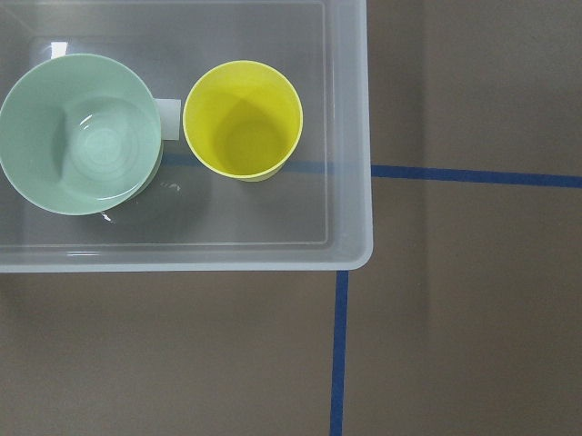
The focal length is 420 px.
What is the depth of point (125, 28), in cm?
35.9
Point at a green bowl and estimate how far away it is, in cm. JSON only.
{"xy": [82, 126], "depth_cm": 34.9}
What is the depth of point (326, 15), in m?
0.362
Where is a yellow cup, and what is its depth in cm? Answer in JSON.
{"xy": [243, 113], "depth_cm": 33.7}
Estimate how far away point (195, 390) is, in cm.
34.1
